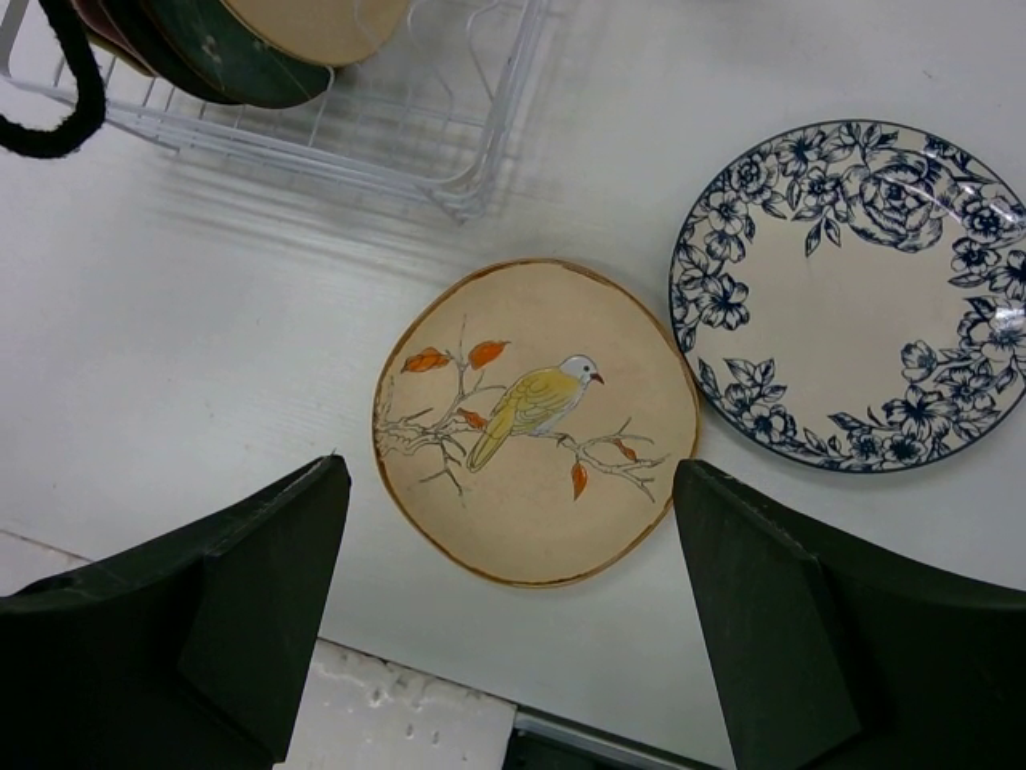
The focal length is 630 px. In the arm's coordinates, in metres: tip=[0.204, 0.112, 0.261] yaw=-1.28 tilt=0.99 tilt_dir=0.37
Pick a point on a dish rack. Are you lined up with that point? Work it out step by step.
Dish rack: pixel (411, 124)
Going straight down, the gripper lands at: (559, 465)
Gap right in the image ~ -0.103 m
Gap up in the image ~ 0.241 m
Image right, in the arm's axes = (cos(yaw), sin(yaw)) = (cos(-1.28), sin(-1.28)) = (0.287, -0.958)
Image up, in the arm's axes = (-sin(yaw), cos(yaw)) = (0.958, 0.287)
Move = gap right * image right + gap up * image up = -0.103 * (0.287, -0.958) + 0.241 * (0.958, 0.287) = (0.201, 0.168) m
Goal = tip + move = (0.204, 0.112) + (0.201, 0.168) = (0.405, 0.280) m
Length of the move = sqrt(0.201**2 + 0.168**2) = 0.262 m
Lined up (within 0.02 m)? 0.262 >= 0.02, so no
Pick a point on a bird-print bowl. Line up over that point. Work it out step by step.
Bird-print bowl: pixel (536, 401)
Going straight down, the gripper lands at: (559, 465)
Gap right in the image ~ -0.014 m
Gap up in the image ~ 0.040 m
Image right, in the arm's axes = (cos(yaw), sin(yaw)) = (cos(-1.28), sin(-1.28)) = (0.287, -0.958)
Image up, in the arm's axes = (-sin(yaw), cos(yaw)) = (0.958, 0.287)
Move = gap right * image right + gap up * image up = -0.014 * (0.287, -0.958) + 0.040 * (0.958, 0.287) = (0.034, 0.025) m
Goal = tip + move = (0.204, 0.112) + (0.034, 0.025) = (0.238, 0.137) m
Length of the move = sqrt(0.034**2 + 0.025**2) = 0.042 m
Lined up already (within 0.02 m)? 0.042 >= 0.02, so no
